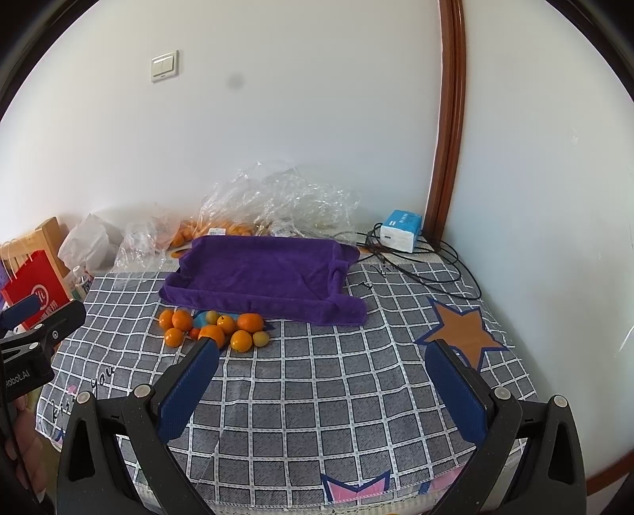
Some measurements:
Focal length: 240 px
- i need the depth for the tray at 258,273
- 49.3 centimeters
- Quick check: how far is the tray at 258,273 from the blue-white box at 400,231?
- 34.9 centimeters
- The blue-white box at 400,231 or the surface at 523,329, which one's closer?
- The surface at 523,329
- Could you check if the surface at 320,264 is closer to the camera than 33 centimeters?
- No
